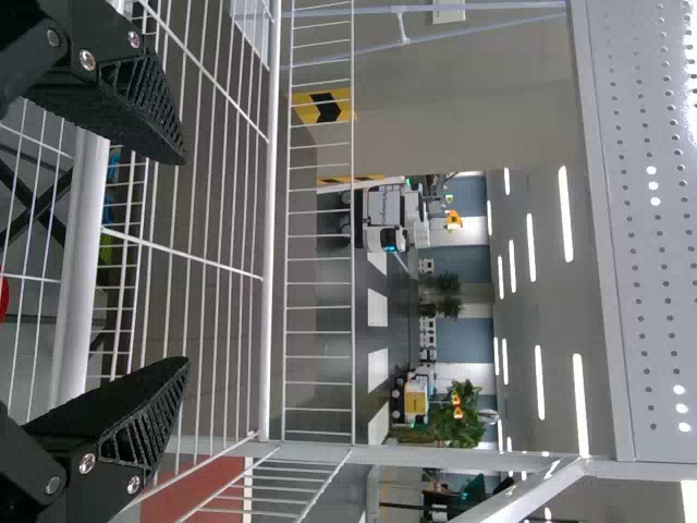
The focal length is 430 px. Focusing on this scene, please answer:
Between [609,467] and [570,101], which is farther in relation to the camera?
[570,101]

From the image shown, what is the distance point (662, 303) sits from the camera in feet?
1.315

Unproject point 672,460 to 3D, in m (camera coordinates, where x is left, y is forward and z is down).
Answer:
(-0.283, 0.378, 0.179)

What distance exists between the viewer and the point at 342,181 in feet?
8.086

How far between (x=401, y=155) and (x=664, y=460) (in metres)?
1.803

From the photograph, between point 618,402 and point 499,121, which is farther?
point 499,121

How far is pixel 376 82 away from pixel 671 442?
1.506m

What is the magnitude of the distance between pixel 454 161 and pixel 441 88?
1.996 ft

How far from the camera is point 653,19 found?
17.65 inches

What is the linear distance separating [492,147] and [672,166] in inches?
64.06

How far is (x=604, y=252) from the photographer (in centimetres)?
41.7

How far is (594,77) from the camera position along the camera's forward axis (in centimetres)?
45.0

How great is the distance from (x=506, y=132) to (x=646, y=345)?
1.577m

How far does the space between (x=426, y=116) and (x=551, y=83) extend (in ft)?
1.483

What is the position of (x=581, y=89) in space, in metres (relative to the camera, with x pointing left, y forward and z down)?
(-0.240, 0.448, -0.178)

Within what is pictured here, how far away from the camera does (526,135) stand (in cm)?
183.3

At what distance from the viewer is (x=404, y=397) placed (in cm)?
807.2

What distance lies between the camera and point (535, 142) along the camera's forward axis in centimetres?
189.2

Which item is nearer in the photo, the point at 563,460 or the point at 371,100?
the point at 563,460

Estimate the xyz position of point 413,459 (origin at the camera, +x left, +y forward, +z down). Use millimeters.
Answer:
(-61, 437, 205)

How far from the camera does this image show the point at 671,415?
1.261 feet
